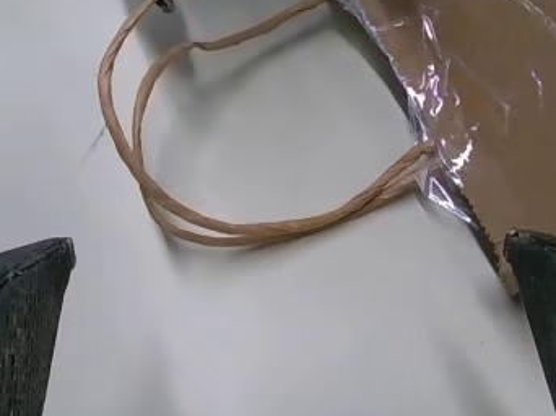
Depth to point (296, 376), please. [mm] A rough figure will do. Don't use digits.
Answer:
One hundred sixty-two millimetres.
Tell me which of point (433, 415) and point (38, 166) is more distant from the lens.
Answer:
Point (38, 166).
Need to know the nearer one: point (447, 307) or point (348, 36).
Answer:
Point (447, 307).
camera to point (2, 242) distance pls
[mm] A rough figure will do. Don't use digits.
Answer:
One hundred seventy-seven millimetres.
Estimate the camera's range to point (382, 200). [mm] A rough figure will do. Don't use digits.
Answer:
One hundred eighty-nine millimetres.
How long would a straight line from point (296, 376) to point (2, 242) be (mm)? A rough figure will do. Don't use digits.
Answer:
Ninety-one millimetres.
